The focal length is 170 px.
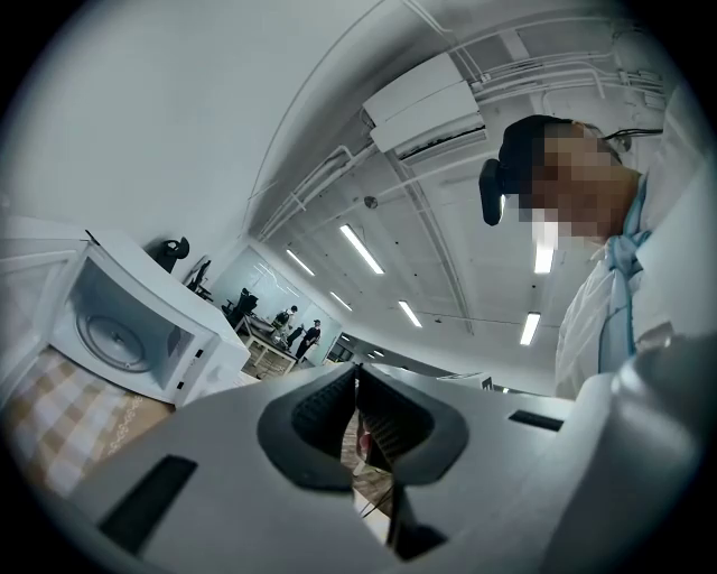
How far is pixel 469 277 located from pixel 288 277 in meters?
4.81

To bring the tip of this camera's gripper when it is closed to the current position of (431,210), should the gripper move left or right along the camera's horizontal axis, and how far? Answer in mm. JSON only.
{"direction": "right", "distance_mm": 1084}

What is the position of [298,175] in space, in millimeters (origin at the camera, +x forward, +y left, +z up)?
(2670, 1079, 1996)

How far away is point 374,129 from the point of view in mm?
1270

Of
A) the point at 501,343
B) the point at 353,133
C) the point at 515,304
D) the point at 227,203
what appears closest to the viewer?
the point at 227,203

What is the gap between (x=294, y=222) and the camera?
14.846 feet

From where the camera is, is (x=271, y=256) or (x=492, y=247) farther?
(x=271, y=256)

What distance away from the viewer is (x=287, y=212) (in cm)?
324.2

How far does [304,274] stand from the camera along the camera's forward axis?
5.35 m

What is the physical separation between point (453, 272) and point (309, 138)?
10.074ft

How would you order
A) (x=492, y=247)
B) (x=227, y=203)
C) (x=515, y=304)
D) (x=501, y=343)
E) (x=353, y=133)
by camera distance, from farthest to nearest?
(x=501, y=343) > (x=515, y=304) > (x=492, y=247) > (x=353, y=133) > (x=227, y=203)

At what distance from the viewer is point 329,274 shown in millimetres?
5374

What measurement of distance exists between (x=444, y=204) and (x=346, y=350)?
15.115 ft

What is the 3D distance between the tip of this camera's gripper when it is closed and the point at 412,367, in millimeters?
5607

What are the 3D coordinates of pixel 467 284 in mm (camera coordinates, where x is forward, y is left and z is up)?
(2993, -2156, 19)

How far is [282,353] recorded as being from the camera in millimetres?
2387

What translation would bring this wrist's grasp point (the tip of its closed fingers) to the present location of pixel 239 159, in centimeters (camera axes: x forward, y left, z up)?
(86.1, 92.9, 102.7)

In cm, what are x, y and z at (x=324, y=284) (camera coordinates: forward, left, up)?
(553.4, 111.7, 3.3)

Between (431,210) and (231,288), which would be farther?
(231,288)

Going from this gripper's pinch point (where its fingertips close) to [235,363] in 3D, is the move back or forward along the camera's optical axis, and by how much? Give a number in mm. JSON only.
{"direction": "forward", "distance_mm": 232}

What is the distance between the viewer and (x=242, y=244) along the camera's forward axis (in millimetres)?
4399

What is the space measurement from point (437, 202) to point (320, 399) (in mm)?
2676

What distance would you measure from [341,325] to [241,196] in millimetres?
4436

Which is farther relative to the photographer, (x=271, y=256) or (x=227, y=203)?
(x=271, y=256)

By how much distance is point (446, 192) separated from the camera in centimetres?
196.2

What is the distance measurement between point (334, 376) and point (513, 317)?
4388mm

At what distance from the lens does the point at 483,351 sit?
4.02m
